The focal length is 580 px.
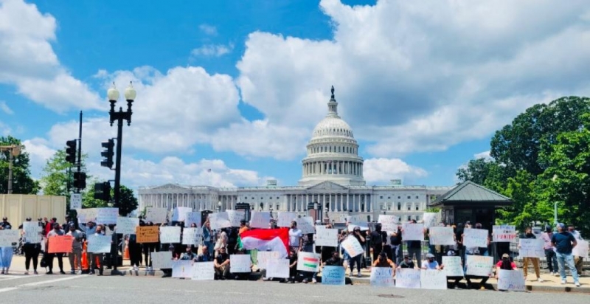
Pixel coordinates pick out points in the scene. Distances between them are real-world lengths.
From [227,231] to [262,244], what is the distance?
3.10 metres

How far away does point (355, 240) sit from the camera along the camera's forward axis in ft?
66.6

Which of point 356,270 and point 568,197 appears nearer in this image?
point 356,270

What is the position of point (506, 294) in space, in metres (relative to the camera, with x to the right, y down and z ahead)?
(6.24, 4.20, 17.27)

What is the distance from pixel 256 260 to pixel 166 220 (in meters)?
5.61

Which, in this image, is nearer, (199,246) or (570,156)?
(199,246)

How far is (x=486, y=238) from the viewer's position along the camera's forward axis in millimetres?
20203

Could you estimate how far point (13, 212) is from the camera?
1523 inches

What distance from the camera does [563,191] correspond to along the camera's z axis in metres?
44.1

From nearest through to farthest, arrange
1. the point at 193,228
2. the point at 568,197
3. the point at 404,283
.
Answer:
the point at 404,283
the point at 193,228
the point at 568,197

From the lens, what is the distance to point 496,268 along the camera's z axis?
19891mm

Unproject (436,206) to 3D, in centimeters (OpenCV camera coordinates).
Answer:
(717, 277, 2950)

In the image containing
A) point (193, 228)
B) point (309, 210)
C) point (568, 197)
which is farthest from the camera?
point (309, 210)

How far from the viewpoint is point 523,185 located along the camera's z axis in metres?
66.3

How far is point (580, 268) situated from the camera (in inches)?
872

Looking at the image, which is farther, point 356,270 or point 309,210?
point 309,210

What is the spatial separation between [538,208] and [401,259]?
40025 mm

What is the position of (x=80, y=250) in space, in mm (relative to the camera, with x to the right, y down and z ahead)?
(-7935, 3634, 21562)

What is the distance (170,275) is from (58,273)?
427cm

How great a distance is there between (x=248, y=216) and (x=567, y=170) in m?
24.0

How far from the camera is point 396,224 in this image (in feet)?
77.6

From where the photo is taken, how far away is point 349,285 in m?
18.8

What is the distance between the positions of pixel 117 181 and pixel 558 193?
3481cm
